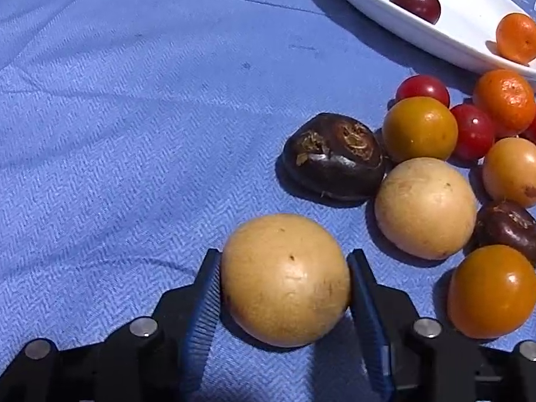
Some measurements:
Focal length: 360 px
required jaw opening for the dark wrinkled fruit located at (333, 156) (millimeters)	43
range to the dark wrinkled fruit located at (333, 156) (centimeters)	14.5
